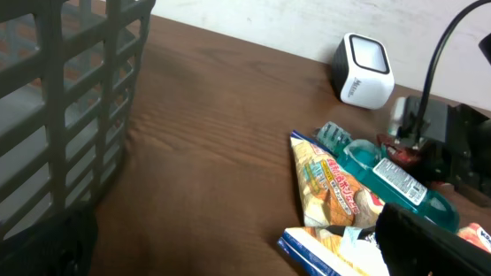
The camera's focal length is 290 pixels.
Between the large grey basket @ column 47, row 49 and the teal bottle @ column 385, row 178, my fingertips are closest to the large grey basket.
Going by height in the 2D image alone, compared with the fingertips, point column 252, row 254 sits lower.
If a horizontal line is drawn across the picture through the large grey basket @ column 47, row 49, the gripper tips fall below it.
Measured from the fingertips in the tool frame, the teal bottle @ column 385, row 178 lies 16.8 cm to the right, 12.9 cm down and 18.7 cm forward.
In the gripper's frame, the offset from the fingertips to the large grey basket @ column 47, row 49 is 6.1 cm to the left, 5.1 cm up and 2.4 cm forward.
